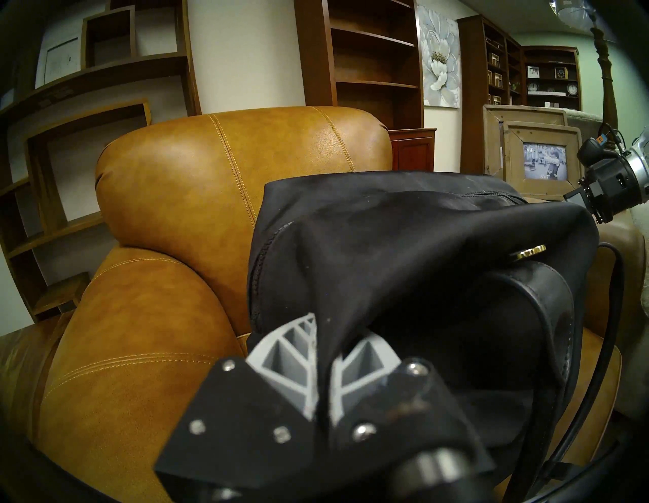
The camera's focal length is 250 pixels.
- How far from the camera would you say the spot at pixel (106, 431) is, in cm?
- 13.1 cm
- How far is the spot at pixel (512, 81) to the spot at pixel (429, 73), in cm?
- 211.8 cm
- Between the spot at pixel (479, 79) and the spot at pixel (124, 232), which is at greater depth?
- the spot at pixel (479, 79)
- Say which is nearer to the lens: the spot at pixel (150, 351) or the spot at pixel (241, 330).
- the spot at pixel (150, 351)
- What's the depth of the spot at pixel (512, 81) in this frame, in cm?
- 300.2 cm
